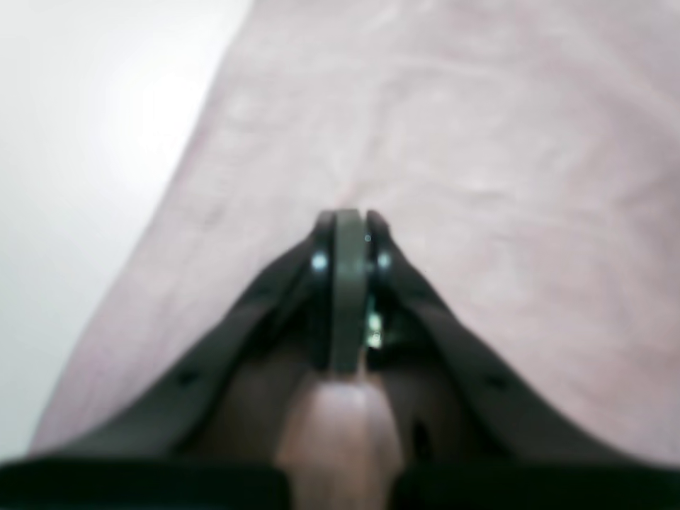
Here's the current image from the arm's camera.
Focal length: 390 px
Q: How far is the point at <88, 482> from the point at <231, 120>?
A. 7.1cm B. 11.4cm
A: B
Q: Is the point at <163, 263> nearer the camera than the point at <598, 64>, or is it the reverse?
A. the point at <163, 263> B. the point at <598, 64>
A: A
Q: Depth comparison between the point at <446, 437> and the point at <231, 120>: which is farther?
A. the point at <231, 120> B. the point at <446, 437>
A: A
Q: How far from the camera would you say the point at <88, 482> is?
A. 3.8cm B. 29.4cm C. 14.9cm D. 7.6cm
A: A
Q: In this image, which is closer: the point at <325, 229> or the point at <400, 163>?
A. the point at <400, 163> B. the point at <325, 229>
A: B
